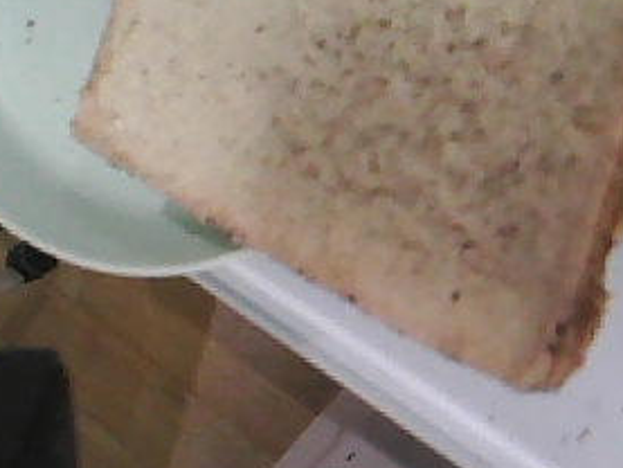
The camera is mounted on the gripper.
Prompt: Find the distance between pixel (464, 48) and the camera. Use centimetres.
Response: Approximately 15.6 centimetres.

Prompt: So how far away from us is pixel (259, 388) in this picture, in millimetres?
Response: Approximately 1292 millimetres.

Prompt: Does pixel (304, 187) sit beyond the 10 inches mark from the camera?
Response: No.

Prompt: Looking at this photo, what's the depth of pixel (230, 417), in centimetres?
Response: Approximately 132.8 centimetres.

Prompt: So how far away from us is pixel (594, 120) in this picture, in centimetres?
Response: Approximately 14.3 centimetres.

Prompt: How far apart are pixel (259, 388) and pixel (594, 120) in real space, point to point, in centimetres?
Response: Approximately 116.9 centimetres.

